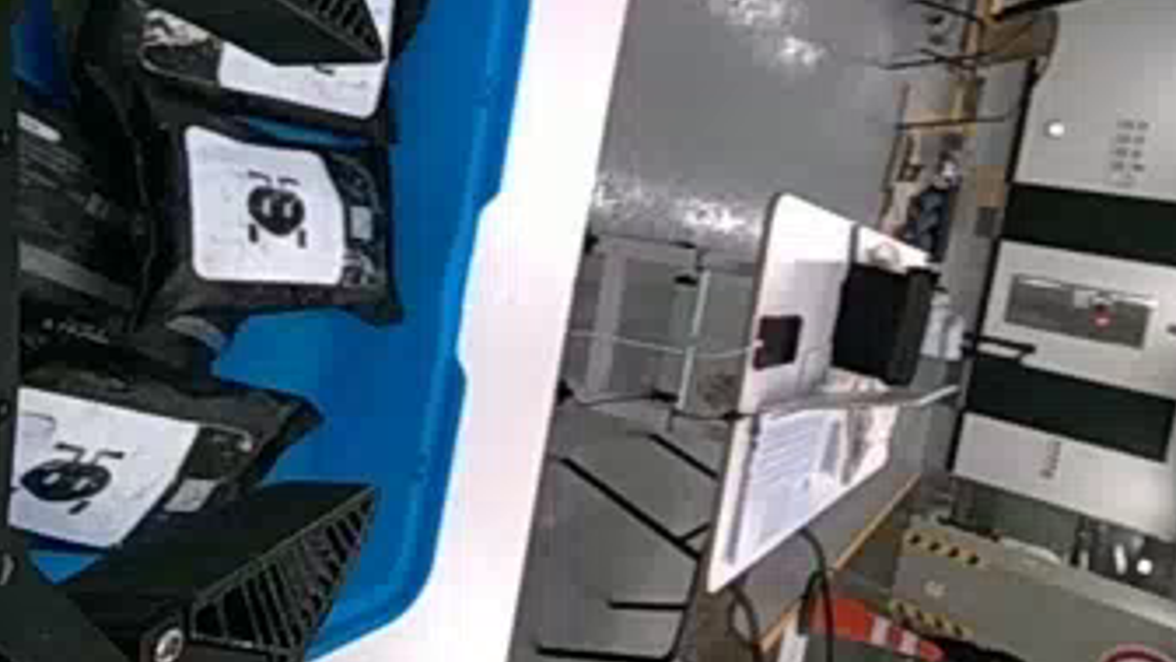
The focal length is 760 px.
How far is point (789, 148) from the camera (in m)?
3.048
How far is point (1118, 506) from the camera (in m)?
8.713
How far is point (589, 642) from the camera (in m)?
2.334
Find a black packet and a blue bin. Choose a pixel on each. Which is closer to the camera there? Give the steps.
Black packet: at (271, 208), depth ≈ 29.5 cm
Blue bin: at (379, 376), depth ≈ 36.5 cm
Comparison: 29.5 < 36.5
Closer: black packet
